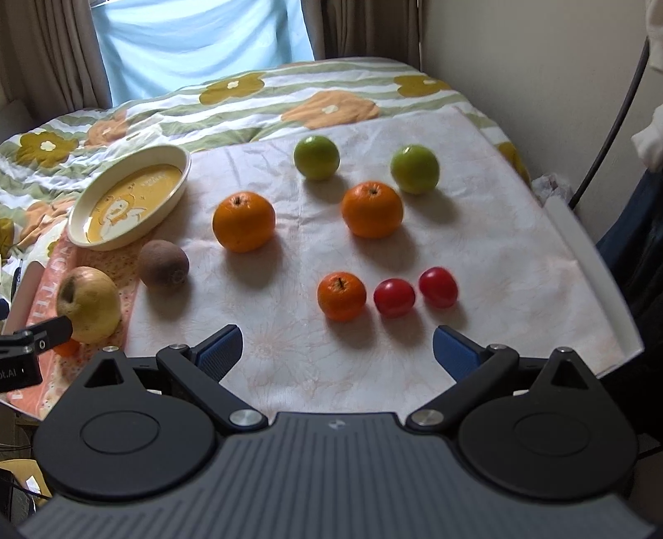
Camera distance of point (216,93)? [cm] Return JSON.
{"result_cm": 101.1}
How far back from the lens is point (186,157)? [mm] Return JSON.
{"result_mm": 355}
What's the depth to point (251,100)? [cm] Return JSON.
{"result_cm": 95.1}
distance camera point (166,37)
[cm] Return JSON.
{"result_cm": 111.5}
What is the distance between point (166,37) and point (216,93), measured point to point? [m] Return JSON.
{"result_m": 0.650}
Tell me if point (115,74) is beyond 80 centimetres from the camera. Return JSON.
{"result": true}
